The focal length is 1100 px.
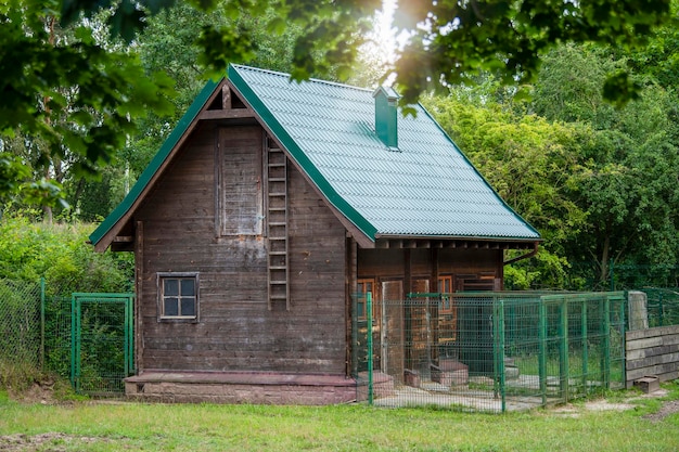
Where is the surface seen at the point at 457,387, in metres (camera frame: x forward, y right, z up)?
(21.16, 2.26, -3.10)

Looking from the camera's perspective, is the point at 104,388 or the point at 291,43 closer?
the point at 104,388

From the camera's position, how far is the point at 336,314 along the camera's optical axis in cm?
2088

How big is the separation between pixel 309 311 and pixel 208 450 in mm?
6457

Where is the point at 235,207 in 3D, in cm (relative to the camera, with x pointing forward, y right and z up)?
(2202, -207, 37)

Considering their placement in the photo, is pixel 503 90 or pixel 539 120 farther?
pixel 503 90

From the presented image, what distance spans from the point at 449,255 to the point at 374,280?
326cm

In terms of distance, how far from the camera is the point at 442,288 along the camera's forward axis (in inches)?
968

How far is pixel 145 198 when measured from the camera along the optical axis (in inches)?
898

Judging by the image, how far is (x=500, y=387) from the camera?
19.2m

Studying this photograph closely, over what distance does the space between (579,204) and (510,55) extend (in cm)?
2571

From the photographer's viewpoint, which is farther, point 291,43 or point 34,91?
point 291,43

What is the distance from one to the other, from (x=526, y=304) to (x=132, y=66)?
12425mm

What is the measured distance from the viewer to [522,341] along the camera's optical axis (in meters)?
19.4

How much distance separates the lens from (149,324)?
2277cm

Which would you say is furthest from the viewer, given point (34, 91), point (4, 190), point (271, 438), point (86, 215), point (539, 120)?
point (86, 215)

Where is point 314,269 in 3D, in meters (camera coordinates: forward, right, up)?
(21.09, -0.49, -0.83)

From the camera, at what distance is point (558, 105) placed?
135ft

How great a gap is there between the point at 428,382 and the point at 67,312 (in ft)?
25.7

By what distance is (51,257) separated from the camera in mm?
25891

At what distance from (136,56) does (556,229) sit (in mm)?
26597

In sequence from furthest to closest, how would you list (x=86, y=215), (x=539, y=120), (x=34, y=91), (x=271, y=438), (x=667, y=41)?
(x=86, y=215)
(x=667, y=41)
(x=539, y=120)
(x=271, y=438)
(x=34, y=91)

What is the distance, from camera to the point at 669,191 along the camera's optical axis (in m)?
34.1
